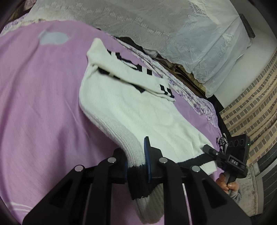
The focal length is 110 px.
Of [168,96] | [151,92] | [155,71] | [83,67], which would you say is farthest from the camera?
[155,71]

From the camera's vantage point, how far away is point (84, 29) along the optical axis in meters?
0.389

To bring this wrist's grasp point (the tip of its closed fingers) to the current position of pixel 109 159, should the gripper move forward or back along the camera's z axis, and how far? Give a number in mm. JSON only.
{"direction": "back", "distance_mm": 51}

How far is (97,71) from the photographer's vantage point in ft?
0.791

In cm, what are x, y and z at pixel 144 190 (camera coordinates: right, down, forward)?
(0.6, 6.4, 7.2)

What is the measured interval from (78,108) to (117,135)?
9.0 centimetres

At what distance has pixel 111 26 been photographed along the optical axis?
1.763ft

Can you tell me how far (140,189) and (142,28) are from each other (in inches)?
32.50

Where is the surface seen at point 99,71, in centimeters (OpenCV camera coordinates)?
(-9.8, -11.0, 24.9)

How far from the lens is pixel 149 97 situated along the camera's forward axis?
1.041 feet

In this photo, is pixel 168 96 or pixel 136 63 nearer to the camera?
pixel 168 96

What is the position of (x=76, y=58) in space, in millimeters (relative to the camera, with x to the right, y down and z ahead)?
(-160, -146, 219)

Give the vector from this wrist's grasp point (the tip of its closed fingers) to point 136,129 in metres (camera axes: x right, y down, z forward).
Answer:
(-0.001, -0.006, 0.066)

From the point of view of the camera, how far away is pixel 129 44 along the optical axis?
0.654m

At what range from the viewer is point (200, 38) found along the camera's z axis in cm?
55.5

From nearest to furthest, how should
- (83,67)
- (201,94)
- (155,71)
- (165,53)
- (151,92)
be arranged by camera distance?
(83,67) → (151,92) → (155,71) → (165,53) → (201,94)

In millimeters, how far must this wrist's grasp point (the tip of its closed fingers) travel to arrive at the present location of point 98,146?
55

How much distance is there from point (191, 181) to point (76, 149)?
130 millimetres

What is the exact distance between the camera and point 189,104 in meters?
0.558

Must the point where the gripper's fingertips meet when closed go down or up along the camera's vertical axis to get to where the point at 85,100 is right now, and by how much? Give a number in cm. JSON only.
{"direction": "up", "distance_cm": 5.7}

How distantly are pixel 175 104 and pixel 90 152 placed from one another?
37.9 cm

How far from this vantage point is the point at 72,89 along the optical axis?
0.161 metres

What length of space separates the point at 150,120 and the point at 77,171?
0.203 meters

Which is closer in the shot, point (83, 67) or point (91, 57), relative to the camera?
point (83, 67)

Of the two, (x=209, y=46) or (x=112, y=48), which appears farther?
(x=209, y=46)

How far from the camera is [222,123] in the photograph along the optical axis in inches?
28.84
